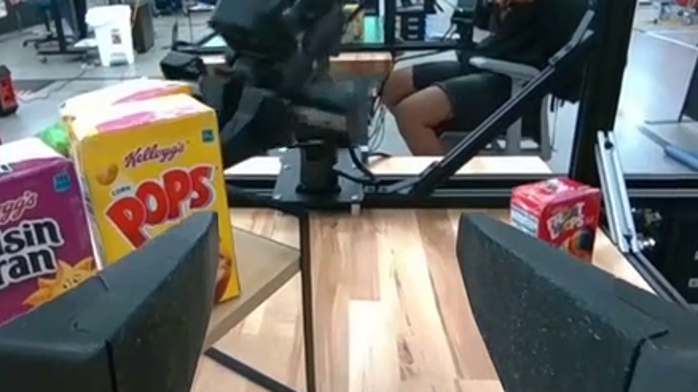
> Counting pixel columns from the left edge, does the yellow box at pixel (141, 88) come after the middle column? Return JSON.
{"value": "no"}
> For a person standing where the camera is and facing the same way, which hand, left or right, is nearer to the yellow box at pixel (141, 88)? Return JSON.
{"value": "left"}
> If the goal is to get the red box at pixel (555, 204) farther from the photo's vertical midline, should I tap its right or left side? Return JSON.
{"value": "left"}
